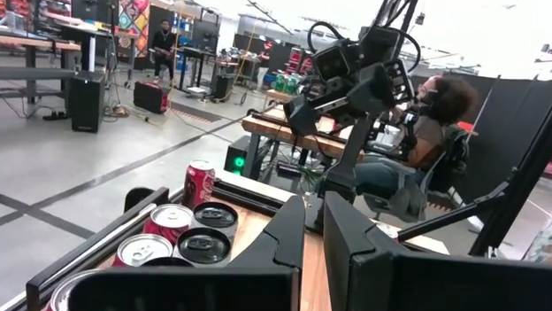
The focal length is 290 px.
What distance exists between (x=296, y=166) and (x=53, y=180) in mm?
2072

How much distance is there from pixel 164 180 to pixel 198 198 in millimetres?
2146

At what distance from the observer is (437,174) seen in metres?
2.082

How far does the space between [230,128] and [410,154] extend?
3286mm

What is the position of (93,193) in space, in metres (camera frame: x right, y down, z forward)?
(-1.398, 0.291, 2.180)

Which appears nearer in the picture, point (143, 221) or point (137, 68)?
point (143, 221)

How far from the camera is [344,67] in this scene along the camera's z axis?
1.362ft

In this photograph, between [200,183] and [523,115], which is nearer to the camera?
[200,183]

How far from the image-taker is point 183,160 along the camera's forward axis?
3129 mm

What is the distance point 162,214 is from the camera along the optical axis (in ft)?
1.226

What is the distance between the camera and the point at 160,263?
25.0 centimetres

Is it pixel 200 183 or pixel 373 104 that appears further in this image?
pixel 200 183

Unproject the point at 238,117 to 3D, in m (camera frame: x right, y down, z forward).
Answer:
(-0.687, -0.695, 5.266)

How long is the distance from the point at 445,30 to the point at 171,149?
4414 millimetres

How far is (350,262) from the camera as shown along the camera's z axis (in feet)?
0.209

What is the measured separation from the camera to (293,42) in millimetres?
5153

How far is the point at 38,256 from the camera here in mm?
1521
